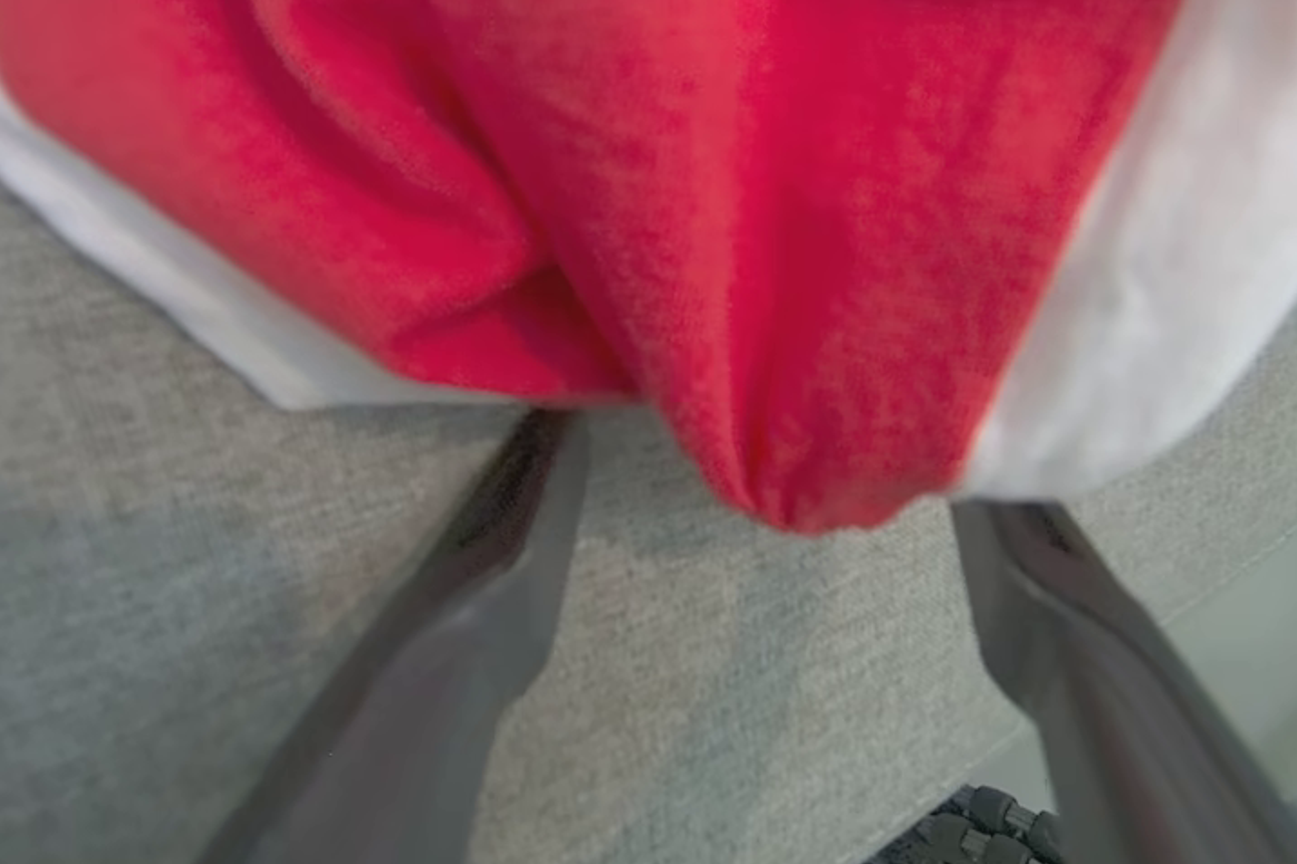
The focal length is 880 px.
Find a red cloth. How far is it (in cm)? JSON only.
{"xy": [620, 66], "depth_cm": 5.5}
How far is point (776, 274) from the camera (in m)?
0.07
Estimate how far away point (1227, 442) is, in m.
0.19
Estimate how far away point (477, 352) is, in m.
0.07
